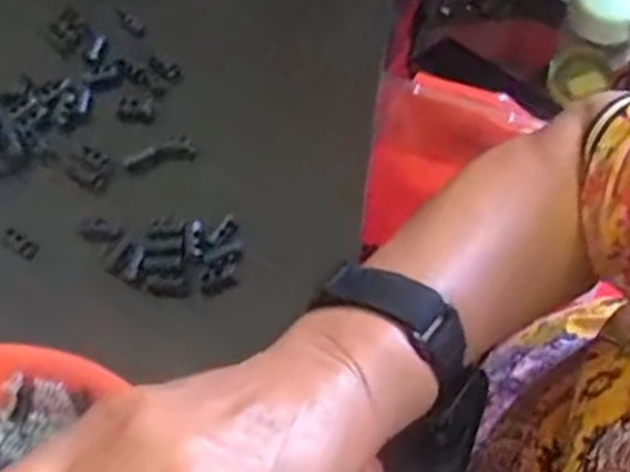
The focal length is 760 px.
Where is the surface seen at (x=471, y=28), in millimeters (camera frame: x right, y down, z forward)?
(166, -219, 773)

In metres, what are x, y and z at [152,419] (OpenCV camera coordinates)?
(-0.046, 0.054, 0.234)

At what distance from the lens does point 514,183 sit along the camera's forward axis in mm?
345

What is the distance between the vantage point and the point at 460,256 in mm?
334

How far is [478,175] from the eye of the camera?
0.359 m

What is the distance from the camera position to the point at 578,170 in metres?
0.343

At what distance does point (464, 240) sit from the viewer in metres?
0.337

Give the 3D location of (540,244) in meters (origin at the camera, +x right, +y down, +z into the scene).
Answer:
(0.103, 0.004, 0.335)

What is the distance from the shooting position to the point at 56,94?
437mm

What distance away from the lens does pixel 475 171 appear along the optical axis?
36.3 cm

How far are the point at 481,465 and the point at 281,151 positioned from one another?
312 millimetres

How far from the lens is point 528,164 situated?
1.148 ft

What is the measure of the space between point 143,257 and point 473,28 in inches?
19.94

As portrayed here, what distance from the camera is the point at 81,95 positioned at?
441mm
